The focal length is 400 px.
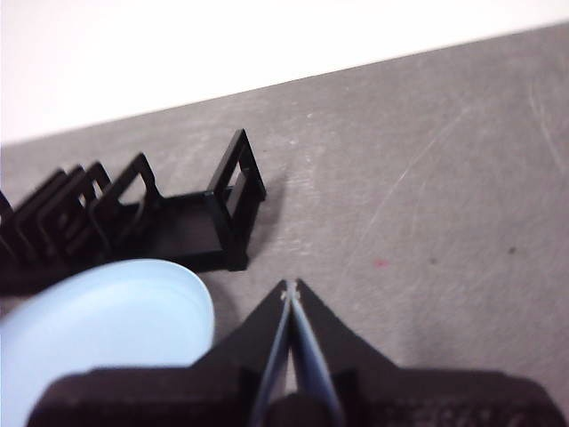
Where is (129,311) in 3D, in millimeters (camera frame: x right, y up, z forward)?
(-134, -82, 333)

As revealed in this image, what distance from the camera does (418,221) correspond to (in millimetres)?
332

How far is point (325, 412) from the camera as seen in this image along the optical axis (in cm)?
7.3

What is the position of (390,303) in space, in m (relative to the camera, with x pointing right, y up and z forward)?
(0.067, -0.062, 0.270)

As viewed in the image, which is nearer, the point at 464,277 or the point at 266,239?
the point at 464,277

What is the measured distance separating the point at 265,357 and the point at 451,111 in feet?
1.534

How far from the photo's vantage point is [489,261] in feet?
0.913

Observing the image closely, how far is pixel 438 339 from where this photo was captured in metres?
0.240

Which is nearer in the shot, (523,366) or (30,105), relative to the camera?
(523,366)

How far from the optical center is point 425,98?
532mm

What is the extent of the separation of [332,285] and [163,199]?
0.768 ft

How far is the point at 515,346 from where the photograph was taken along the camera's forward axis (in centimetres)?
22.5

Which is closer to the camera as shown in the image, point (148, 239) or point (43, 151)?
point (148, 239)

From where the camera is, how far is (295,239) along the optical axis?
355 millimetres

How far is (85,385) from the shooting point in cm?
5.4

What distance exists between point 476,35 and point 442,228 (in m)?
0.526

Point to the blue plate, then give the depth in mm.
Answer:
(108, 330), 322 mm

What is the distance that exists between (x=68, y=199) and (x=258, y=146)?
0.811 ft
